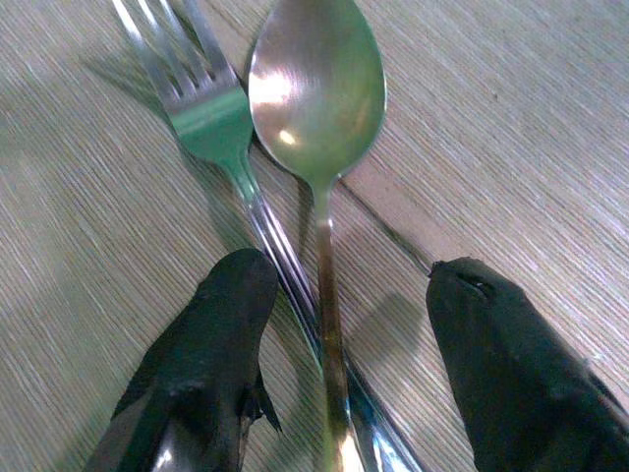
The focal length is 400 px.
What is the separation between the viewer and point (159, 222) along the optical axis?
125mm

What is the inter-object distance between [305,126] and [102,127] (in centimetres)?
6.7

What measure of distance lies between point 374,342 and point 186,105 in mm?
89

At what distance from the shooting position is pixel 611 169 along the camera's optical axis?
0.399ft

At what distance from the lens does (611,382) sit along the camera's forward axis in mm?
107

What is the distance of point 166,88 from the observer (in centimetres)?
12.2

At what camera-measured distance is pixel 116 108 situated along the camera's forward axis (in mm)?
131

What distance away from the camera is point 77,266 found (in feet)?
0.41

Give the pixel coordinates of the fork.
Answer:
[211, 123]

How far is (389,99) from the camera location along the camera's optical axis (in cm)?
12.6

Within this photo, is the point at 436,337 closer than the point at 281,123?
Yes

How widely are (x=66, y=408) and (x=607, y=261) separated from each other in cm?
16.3

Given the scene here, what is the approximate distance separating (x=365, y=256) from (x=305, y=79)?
5.7 centimetres

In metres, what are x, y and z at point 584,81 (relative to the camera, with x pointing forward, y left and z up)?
(0.127, -0.086, 0.050)

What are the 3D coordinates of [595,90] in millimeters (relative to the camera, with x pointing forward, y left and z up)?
(126, -89, 47)

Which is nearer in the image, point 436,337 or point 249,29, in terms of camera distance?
point 436,337

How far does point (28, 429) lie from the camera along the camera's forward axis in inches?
4.50
